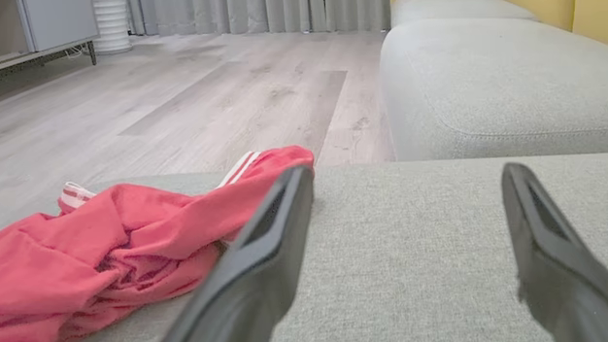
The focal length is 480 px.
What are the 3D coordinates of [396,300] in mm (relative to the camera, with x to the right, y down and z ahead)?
(53, 75, 274)

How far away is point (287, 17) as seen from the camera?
3.697 m

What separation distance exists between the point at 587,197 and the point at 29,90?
8.517 feet

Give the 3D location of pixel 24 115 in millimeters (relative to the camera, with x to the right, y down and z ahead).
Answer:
(-1080, -225, 2090)

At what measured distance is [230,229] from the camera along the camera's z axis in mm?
311

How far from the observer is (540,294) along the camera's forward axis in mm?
78

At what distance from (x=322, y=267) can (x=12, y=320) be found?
160 millimetres

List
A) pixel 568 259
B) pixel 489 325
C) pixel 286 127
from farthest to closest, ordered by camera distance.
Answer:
pixel 286 127, pixel 489 325, pixel 568 259

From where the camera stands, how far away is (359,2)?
356.6 cm

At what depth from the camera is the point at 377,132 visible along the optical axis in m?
1.597

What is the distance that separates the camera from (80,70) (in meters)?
2.845

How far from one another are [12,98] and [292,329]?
8.152ft

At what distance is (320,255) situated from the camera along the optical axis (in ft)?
1.072

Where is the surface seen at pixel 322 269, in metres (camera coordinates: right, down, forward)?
(0.013, 0.063, 0.310)

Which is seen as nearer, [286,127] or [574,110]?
[574,110]

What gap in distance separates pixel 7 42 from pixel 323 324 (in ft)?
8.787

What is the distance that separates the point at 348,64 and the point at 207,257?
7.749ft

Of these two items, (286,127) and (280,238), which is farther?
(286,127)

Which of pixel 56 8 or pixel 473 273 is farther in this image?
pixel 56 8

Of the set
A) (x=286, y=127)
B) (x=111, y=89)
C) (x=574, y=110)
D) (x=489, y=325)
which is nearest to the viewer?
(x=489, y=325)

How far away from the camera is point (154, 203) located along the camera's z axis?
321 millimetres

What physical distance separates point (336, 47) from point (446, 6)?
111.6cm

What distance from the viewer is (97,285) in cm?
27.2
